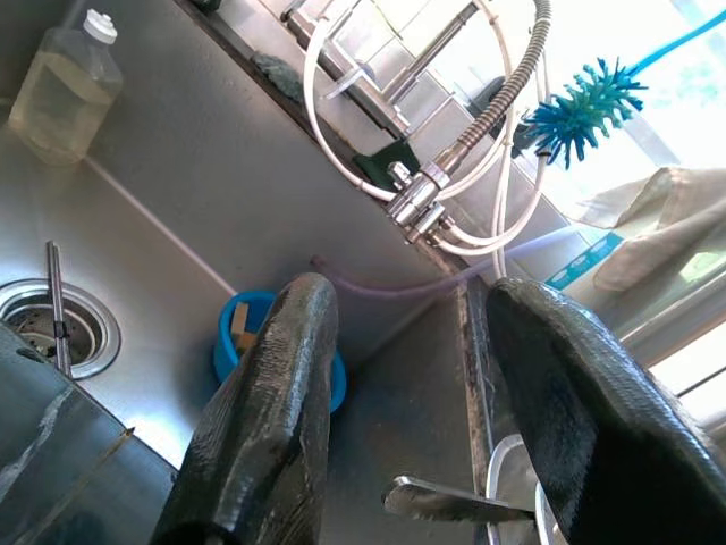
nearer the camera? the spot at column 72, row 123 or the spot at column 574, row 82
Answer:
The spot at column 574, row 82
By how much does the camera's distance to the spot at column 691, row 200 exceed its distance to the spot at column 463, row 405?
Answer:
0.076 meters
What is the direct line distance between the spot at column 463, row 405 and the spot at column 691, row 200?
Answer:
0.278 meters
the depth at the spot at column 307, row 68?
Answer:
0.463 meters
i need the depth for the spot at column 59, row 115
Answer:
0.487 meters
